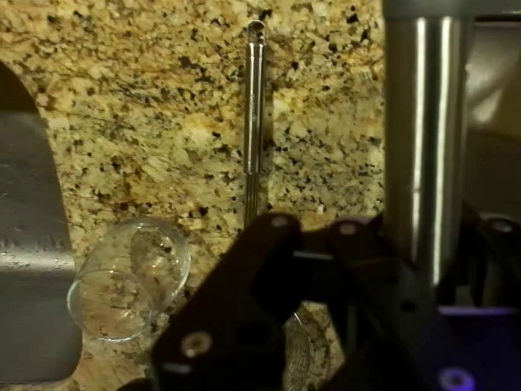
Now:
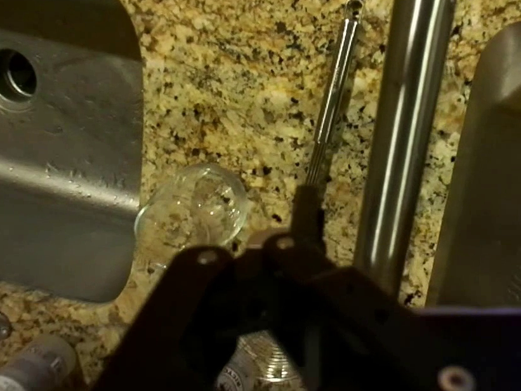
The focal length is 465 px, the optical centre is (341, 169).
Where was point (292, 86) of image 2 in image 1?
[210, 120]
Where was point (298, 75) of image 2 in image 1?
[214, 107]
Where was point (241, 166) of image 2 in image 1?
[175, 211]
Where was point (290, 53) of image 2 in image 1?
[201, 87]
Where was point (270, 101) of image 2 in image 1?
[190, 140]
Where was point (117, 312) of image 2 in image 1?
[77, 387]
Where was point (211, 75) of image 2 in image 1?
[121, 124]
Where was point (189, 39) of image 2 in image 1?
[90, 91]
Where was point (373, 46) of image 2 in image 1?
[285, 65]
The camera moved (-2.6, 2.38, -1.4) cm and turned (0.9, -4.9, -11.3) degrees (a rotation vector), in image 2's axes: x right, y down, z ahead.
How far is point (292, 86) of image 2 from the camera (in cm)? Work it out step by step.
Match in image 1: (210, 120)
Lens distortion: small
Corrected for the turn = (210, 120) rotated by (-0.9, 4.9, 11.3) degrees = (263, 108)
Parallax in x = 263 - 292 = -29 px
Pixels from centre = 263 - 341 = -78 px
Depth = (focal length * move right - pixels from centre * move ahead) / parallax = (465 * (-2.6) - (-78) * (-1.4)) / (-29) = (-1209 - 109.2) / (-29) = -1318.2 / (-29) = 45.5 cm
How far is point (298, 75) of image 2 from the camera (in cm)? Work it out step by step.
Match in image 1: (214, 107)
Lens distortion: small
Corrected for the turn = (214, 107) rotated by (-0.9, 4.9, 11.3) degrees = (269, 96)
Parallax in x = 269 - 298 = -29 px
Pixels from centre = 269 - 341 = -72 px
Depth = (focal length * move right - pixels from centre * move ahead) / parallax = (465 * (-2.6) - (-72) * (-1.4)) / (-29) = (-1209 - 100.8) / (-29) = -1309.8 / (-29) = 45.2 cm
